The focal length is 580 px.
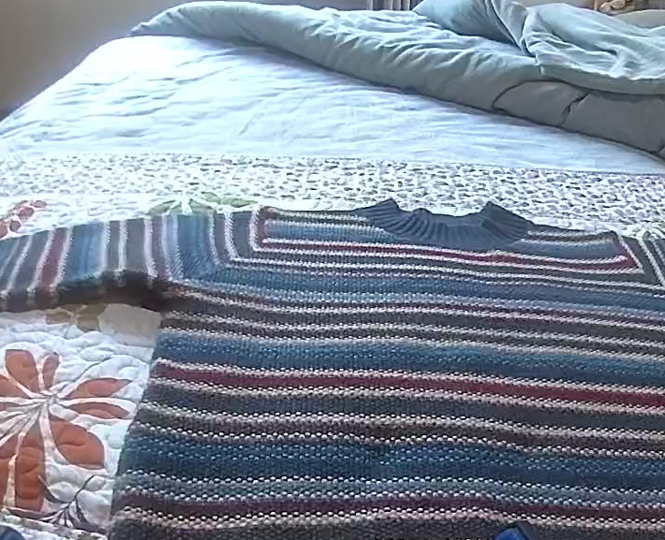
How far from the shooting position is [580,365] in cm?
43.8

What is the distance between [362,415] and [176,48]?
132.0 cm

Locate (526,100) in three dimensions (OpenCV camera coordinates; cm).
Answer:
(37.8, -33.5, 104.1)

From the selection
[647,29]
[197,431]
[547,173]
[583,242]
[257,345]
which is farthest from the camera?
[647,29]

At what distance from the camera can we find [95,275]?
48.2 centimetres

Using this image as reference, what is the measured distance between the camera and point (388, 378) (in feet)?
1.37

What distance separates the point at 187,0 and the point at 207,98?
1.15 m

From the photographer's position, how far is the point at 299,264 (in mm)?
547

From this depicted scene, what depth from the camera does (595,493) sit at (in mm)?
336

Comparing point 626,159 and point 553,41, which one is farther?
point 553,41

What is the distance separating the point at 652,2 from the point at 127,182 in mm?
1911

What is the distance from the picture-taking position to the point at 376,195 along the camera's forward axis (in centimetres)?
72.9

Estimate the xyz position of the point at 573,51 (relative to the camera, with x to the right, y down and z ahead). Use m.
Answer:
(0.485, -0.447, 1.023)

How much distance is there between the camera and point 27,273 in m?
0.52

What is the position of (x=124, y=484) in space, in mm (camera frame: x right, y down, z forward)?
(-123, 126, 309)

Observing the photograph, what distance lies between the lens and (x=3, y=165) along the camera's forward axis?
0.81 metres

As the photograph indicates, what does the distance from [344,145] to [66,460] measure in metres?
0.70

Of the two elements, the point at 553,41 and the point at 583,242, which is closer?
the point at 583,242

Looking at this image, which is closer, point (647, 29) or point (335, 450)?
point (335, 450)

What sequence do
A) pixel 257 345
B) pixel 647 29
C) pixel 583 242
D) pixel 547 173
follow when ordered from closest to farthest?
pixel 257 345 → pixel 583 242 → pixel 547 173 → pixel 647 29

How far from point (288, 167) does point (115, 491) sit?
588 millimetres

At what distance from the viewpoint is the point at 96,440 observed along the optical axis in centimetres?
35.5

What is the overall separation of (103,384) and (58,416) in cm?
4.4
